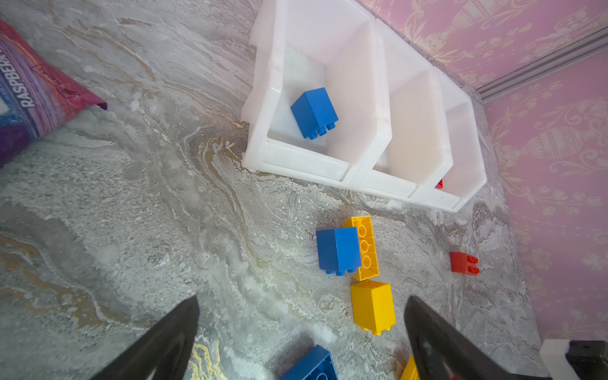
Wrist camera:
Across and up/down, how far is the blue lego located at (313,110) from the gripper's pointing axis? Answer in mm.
Right 13mm, up 54mm
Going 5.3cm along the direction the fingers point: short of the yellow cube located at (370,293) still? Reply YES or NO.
YES
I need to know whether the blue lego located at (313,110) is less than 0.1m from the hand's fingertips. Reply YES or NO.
NO
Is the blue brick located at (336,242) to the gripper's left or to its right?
Right
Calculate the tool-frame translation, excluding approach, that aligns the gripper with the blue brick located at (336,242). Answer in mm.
Right 35mm, down 52mm
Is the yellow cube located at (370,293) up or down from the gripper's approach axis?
Down
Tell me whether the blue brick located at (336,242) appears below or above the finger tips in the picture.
Above
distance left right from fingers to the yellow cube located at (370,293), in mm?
Right 72mm
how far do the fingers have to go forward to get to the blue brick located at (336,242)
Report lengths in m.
0.102m
